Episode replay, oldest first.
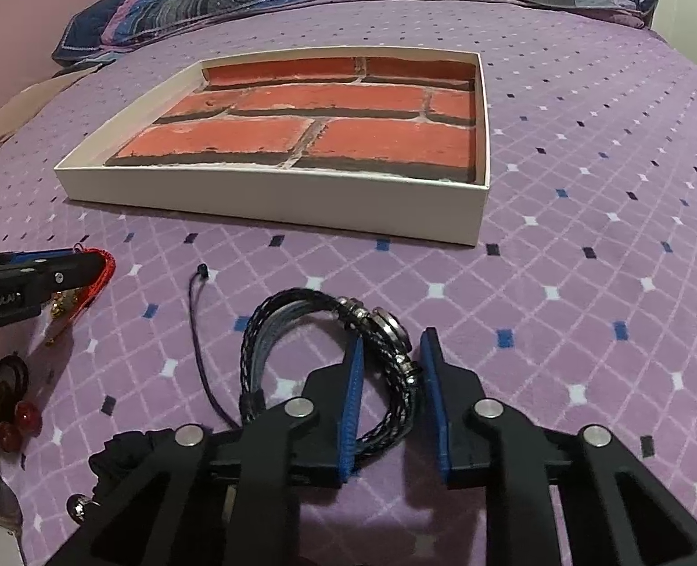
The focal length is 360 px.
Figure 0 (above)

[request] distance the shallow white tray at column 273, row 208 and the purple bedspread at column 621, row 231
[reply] 0.189 m
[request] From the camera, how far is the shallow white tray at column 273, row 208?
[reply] 0.178 m
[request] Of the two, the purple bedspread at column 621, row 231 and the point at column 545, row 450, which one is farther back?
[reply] the purple bedspread at column 621, row 231
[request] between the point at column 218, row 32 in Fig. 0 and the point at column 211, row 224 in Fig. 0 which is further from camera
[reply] the point at column 218, row 32 in Fig. 0
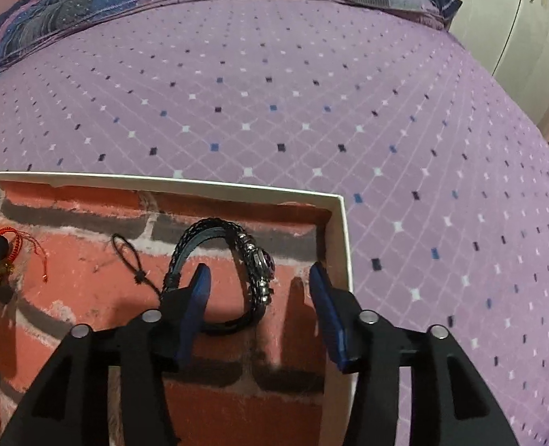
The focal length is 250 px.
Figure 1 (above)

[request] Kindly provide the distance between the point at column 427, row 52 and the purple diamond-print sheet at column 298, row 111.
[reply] 0.451 m
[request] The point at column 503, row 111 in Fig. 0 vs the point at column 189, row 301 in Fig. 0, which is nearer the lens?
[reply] the point at column 189, row 301 in Fig. 0
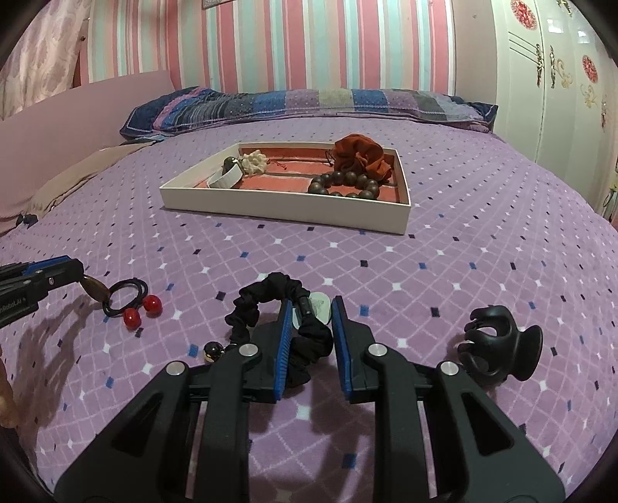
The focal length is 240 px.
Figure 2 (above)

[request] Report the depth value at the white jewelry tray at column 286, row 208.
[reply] 0.252 m
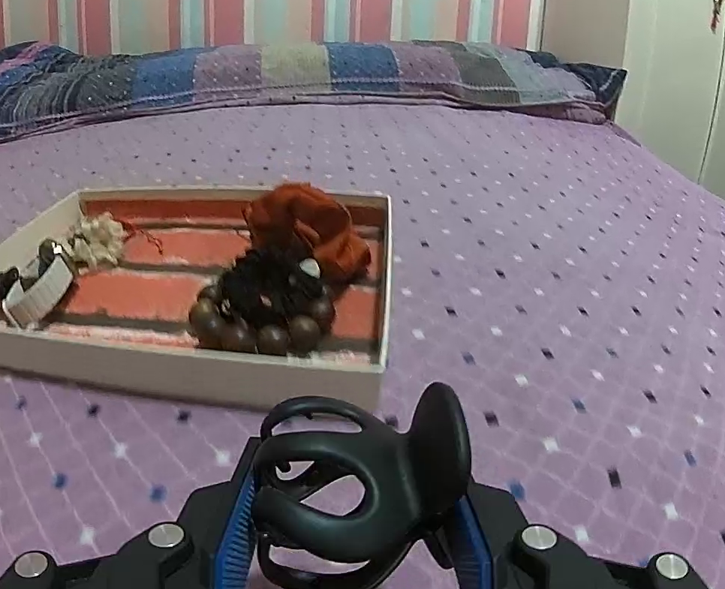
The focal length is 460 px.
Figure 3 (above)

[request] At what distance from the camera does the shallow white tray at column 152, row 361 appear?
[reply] 0.215 m
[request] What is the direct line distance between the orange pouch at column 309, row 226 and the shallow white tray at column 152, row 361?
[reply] 0.142 m
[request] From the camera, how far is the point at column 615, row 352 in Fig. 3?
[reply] 0.277 m
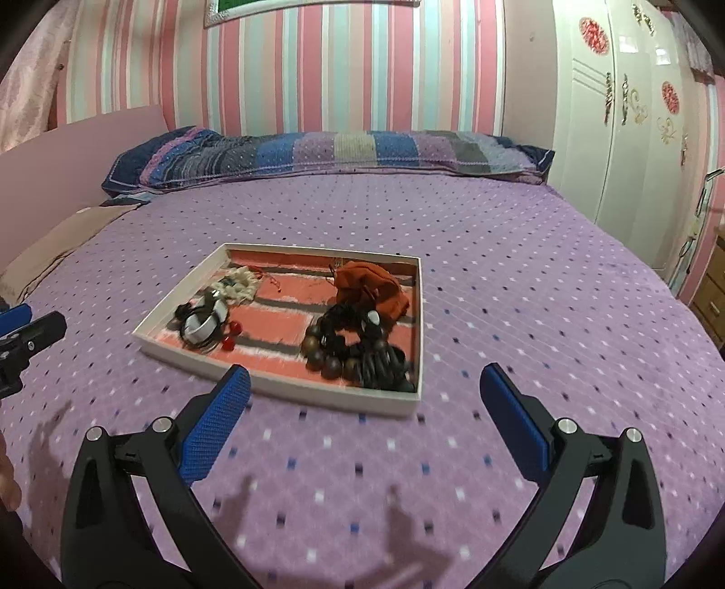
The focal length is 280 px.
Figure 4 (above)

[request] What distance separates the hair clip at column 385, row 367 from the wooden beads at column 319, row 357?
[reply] 0.071 m
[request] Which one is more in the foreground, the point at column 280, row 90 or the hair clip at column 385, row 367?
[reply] the hair clip at column 385, row 367
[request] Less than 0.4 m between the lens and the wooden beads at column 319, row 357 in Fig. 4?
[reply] yep
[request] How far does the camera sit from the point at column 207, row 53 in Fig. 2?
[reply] 1.306 m
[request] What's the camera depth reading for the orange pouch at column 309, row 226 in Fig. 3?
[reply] 0.310 m
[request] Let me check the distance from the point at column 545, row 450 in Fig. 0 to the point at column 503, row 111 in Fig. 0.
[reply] 0.278 m
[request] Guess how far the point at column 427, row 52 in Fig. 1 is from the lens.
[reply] 0.380 m
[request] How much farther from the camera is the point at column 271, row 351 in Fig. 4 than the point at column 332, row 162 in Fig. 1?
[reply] 0.100 m
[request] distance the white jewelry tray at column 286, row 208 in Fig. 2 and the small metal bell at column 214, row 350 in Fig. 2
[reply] 0.167 m
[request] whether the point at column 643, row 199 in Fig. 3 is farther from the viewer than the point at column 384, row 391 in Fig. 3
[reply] yep
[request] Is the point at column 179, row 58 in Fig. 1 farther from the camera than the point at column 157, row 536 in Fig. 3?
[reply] yep
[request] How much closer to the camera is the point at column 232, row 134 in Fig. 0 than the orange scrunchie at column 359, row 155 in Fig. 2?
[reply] 0.054 m
